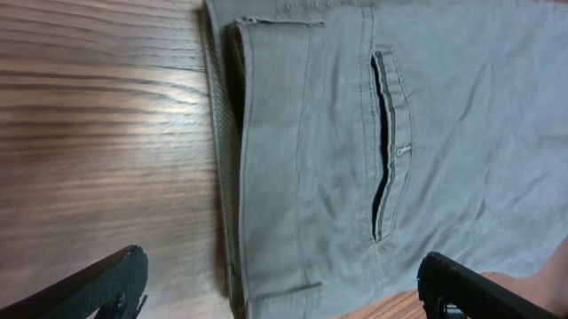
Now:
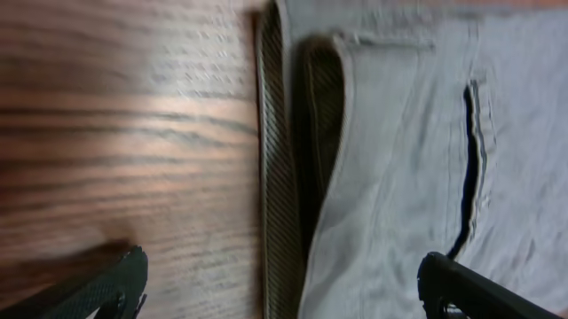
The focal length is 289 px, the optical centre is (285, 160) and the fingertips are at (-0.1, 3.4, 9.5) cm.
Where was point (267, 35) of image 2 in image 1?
[208, 25]
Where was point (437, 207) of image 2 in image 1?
[355, 151]
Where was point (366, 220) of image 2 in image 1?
[291, 156]
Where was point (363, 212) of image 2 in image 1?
[286, 150]
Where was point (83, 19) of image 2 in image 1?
[83, 19]
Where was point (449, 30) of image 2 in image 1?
[341, 13]
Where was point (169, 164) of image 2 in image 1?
[143, 114]
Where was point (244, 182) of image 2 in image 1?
[201, 131]
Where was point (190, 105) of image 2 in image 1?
[157, 74]
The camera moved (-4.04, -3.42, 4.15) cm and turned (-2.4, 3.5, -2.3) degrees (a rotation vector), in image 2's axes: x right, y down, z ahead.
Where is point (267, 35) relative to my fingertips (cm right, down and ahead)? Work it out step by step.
Match in image 1: (208, 25)
Lens distortion: small
With the camera's turn undone = (208, 25) rotated by (2.4, -3.5, 2.3) degrees = (193, 4)
Disparity in x = 193 - 267 = -74 px
Pixels from centre = 193 - 285 = -92 px
Depth = (focal length · move right - pixels from centre · move ahead) / disparity = (289 · (-4.04) - (-92) · 4.15) / (-74) = (-1167.56 - (-381.8)) / (-74) = -785.76 / (-74) = 10.6 cm
Right of the camera = (x - centre x) · depth / focal length = (267 - 285) · 10.6 / 289 = -0.7 cm
Down from the camera = (y - centre y) · depth / focal length = (35 - 160) · 10.6 / 289 = -4.6 cm
From the fingertips = (right, down, depth) - fingertips = (-0.7, -4.6, 10.6) - (-0.1, 3.4, 9.5) = (-0.6, -8.0, 1.1) cm
Between the fingers? no
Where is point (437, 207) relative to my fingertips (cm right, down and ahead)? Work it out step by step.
Match in image 1: (355, 151)
Lens distortion: small
With the camera's turn undone = (355, 151) rotated by (2.4, -3.5, 2.3) degrees = (337, 141)
Disparity in x = 337 - 437 = -100 px
Pixels from centre = 337 - 285 = 52 px
Depth = (focal length · move right - pixels from centre · move ahead) / disparity = (289 · (-4.04) - 52 · 4.15) / (-100) = (-1167.56 - 215.8) / (-100) = -1383.36 / (-100) = 13.8 cm
Right of the camera = (x - centre x) · depth / focal length = (437 - 285) · 13.8 / 289 = 7.3 cm
Down from the camera = (y - centre y) · depth / focal length = (207 - 160) · 13.8 / 289 = 2.2 cm
From the fingertips = (right, down, depth) - fingertips = (7.3, 2.2, 13.8) - (-0.1, 3.4, 9.5) = (7.4, -1.2, 4.3) cm
Between the fingers? no
